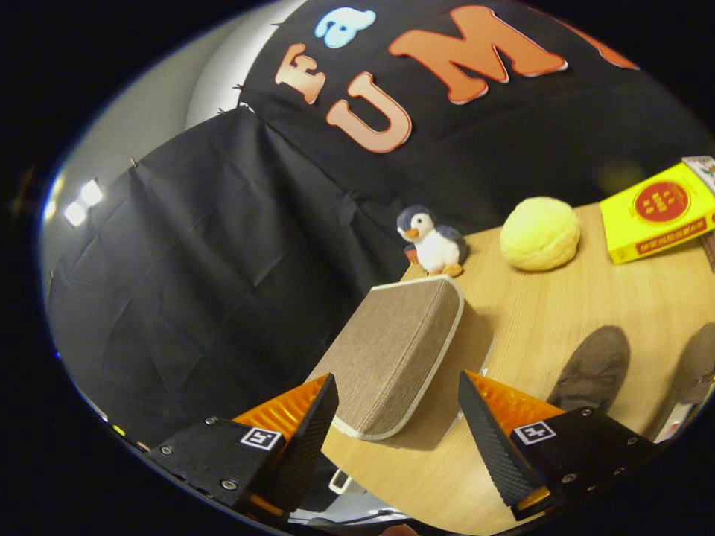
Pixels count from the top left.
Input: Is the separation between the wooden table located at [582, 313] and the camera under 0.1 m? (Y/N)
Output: N.
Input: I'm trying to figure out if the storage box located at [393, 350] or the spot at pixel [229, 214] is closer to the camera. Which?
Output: The storage box located at [393, 350].
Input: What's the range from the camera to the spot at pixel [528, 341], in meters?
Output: Approximately 0.289 m.
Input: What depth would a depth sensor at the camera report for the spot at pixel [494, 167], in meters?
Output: Approximately 0.604 m.
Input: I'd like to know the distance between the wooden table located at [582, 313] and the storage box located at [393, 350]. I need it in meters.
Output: Approximately 0.288 m.
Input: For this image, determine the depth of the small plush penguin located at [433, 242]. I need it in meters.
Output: Approximately 0.636 m.
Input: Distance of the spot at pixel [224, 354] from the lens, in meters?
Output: Approximately 0.826 m.
